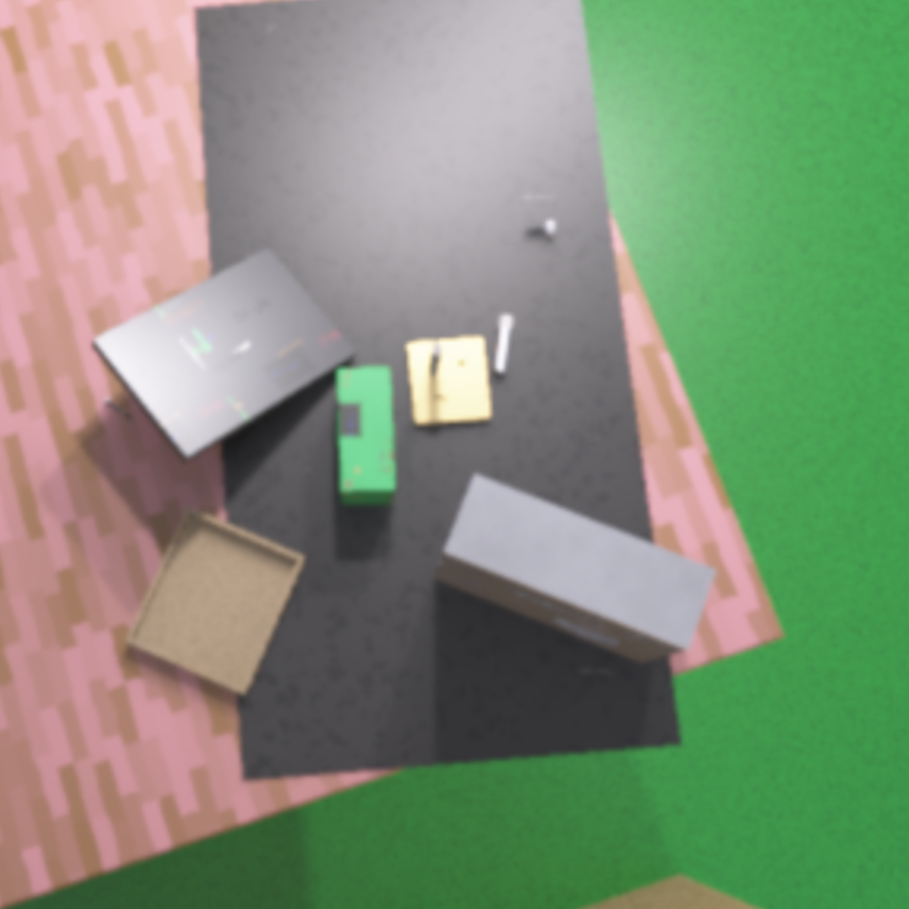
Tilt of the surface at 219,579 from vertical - 90 degrees
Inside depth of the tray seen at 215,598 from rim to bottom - 0.4in
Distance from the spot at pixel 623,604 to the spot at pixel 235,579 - 11.7in
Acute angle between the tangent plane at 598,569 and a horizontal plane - 0 degrees
